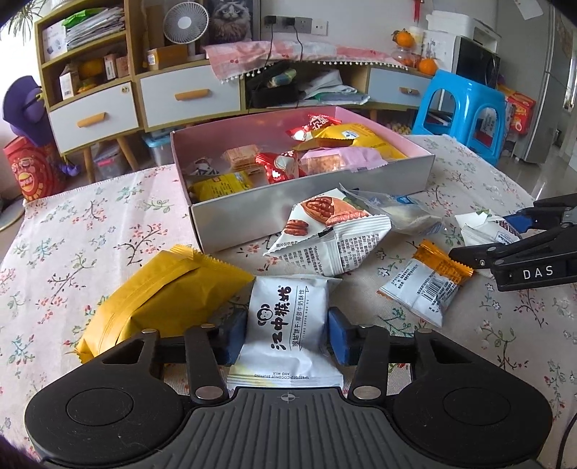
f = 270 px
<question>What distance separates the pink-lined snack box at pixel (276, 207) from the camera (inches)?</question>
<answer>7.9 in</answer>
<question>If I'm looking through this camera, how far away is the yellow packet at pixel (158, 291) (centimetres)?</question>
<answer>12.9 cm</answer>
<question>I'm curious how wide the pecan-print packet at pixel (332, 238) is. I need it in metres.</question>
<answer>0.055 m</answer>
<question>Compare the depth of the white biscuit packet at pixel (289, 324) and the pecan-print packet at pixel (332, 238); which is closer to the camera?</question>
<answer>the white biscuit packet</answer>
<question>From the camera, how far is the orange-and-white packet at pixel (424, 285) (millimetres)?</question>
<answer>162 mm</answer>
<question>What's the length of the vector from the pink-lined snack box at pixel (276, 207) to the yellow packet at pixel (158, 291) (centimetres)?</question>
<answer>10.8 cm</answer>
